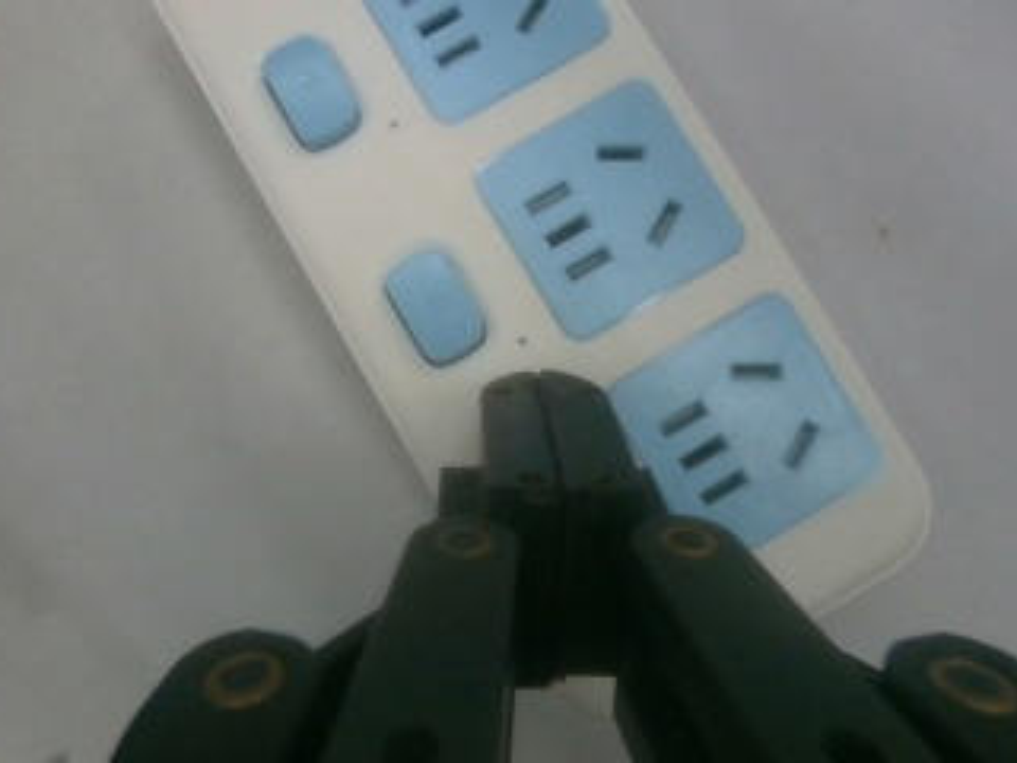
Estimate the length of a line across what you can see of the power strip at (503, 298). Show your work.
True size: about 6.9 cm
Endpoints: (372, 380), (726, 161)
Size in pixels = sqrt((726 - 372)^2 + (380 - 161)^2) = 416 px
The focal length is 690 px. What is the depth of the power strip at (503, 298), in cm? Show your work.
Distance = focal length * true size / size in pixels = 690 * 6.9 / 416 = 11.4 cm
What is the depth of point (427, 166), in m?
0.114
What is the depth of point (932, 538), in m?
0.142
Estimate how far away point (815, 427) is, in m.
0.111
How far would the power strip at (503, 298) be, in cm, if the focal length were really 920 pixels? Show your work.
Distance = focal length * true size / size in pixels = 920 * 6.9 / 416 = 15.3 cm
